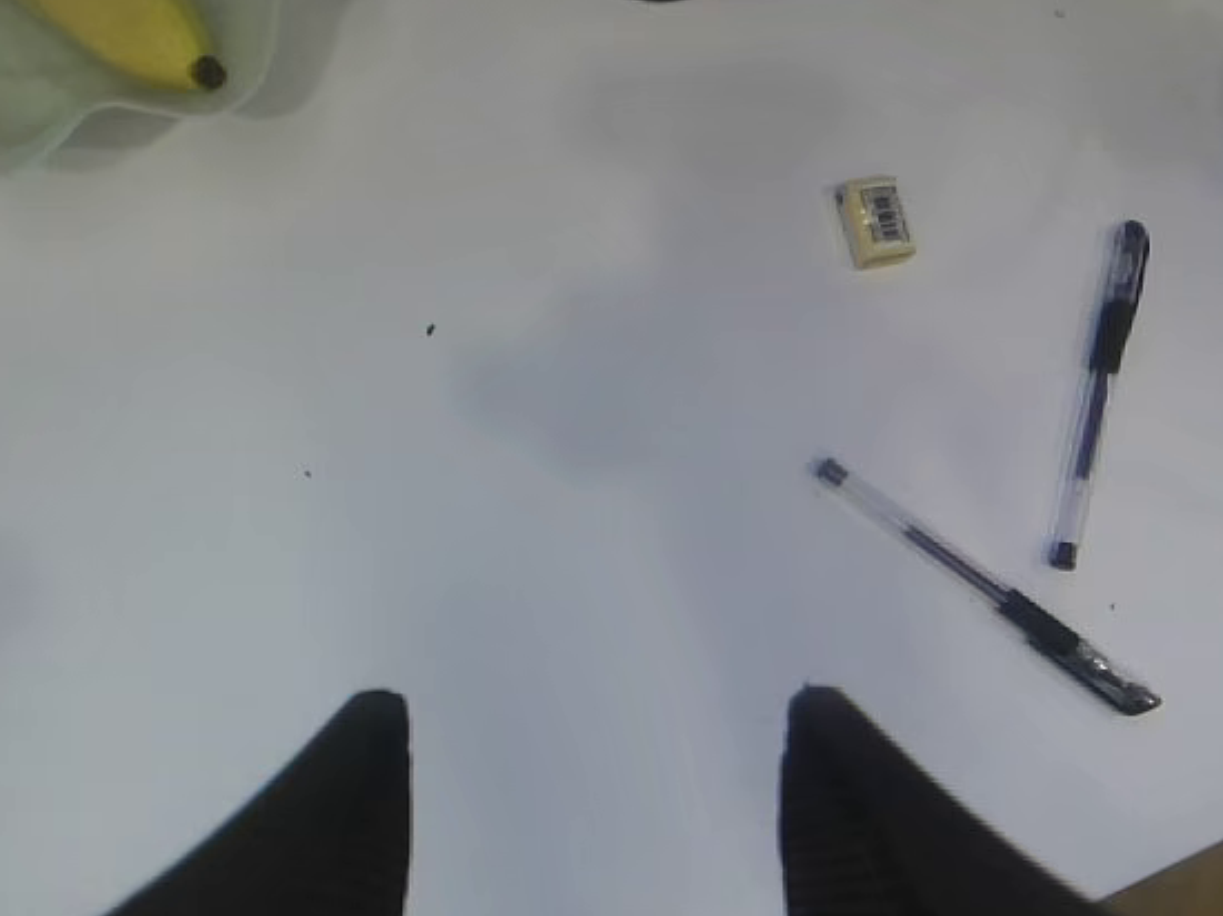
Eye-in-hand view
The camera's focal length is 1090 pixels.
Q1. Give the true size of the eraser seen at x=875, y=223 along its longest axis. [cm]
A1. 3.5

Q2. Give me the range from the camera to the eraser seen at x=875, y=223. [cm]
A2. 41.8

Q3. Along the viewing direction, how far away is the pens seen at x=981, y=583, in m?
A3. 0.404

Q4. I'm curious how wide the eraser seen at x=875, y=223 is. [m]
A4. 0.023

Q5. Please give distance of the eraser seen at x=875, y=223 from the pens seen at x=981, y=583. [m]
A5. 0.141

